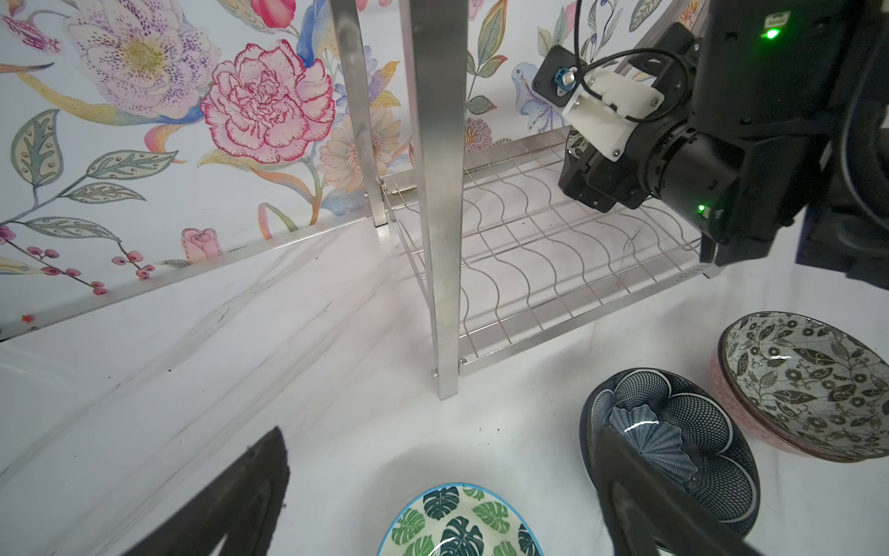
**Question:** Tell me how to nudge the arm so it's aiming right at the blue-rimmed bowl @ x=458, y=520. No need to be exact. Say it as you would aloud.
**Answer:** right seventeen millimetres, down one hundred ninety-nine millimetres

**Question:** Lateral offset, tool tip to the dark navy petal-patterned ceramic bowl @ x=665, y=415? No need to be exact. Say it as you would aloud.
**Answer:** right two hundred four millimetres

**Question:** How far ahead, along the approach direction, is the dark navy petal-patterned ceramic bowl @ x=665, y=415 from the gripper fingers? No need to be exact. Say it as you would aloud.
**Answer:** one hundred thirty-one millimetres

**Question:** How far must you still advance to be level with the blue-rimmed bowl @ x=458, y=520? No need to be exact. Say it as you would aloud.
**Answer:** eighty-two millimetres

